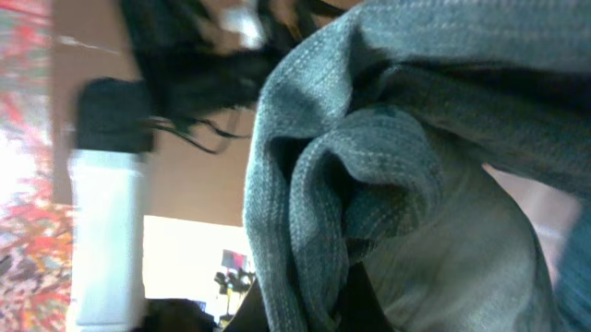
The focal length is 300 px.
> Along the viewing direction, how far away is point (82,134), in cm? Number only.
25
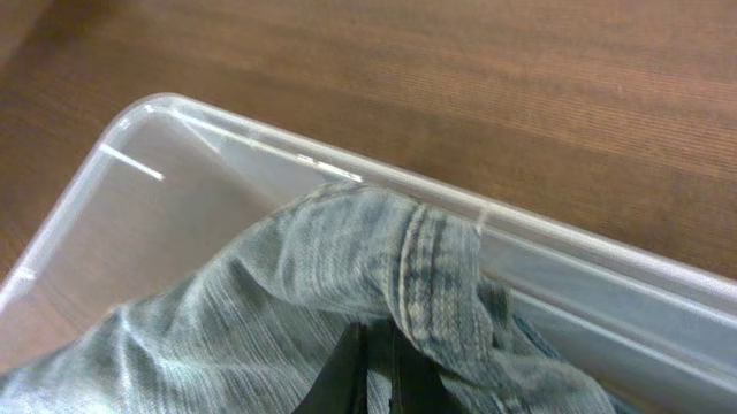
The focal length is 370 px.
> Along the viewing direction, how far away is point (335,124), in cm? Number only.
29
